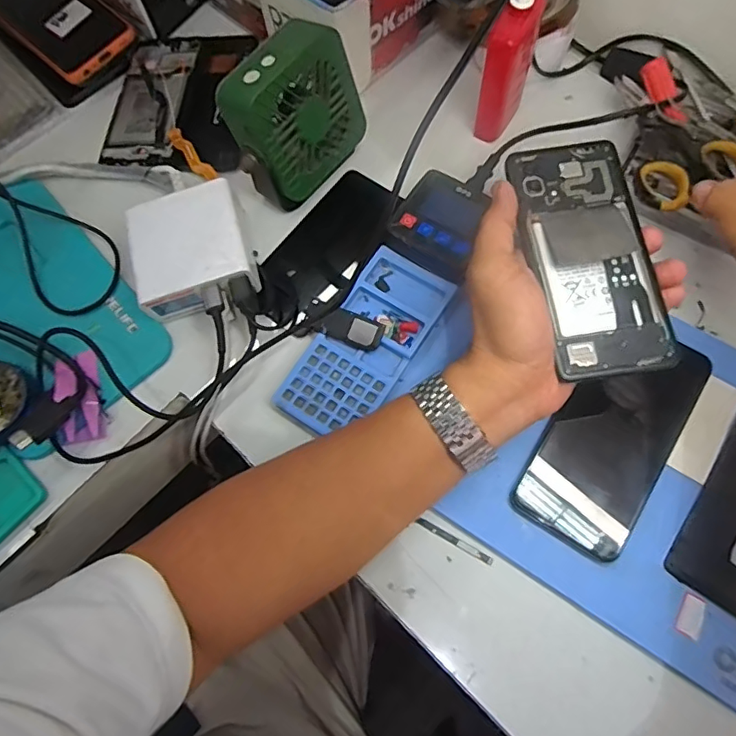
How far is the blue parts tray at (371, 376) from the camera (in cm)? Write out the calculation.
Edges: (423, 268), (308, 429)
Physical span across the line of sight ≈ 15.1 cm
Span in pixels = √((423 − 308)² + (429 − 268)²) = 198 px
Focal length ≈ 540 px
Depth = focal length × physical span ÷ span in pixels = 540 × 15.1 ÷ 198 = 41.2 cm
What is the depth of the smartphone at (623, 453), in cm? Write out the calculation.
Edges: (682, 346), (576, 549)
Physical span across the line of sight ≈ 16.0 cm
Span in pixels = √((682 − 576)² + (549 − 346)²) = 229 px
Depth = focal length × physical span ÷ span in pixels = 540 × 16.0 ÷ 229 = 37.7 cm
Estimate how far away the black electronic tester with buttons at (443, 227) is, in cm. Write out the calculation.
Edges: (461, 182), (420, 266)
Physical span across the line of sight ≈ 7.3 cm
Span in pixels = √((461 − 420)² + (266 − 182)²) = 93 px
Depth = focal length × physical span ÷ span in pixels = 540 × 7.3 ÷ 93 = 42.4 cm
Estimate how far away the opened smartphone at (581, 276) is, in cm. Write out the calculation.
Edges: (555, 146), (622, 374)
Physical span across the line of sight ≈ 14.9 cm
Span in pixels = √((622 − 555)² + (374 − 146)²) = 238 px
Depth = focal length × physical span ÷ span in pixels = 540 × 14.9 ÷ 238 = 33.8 cm
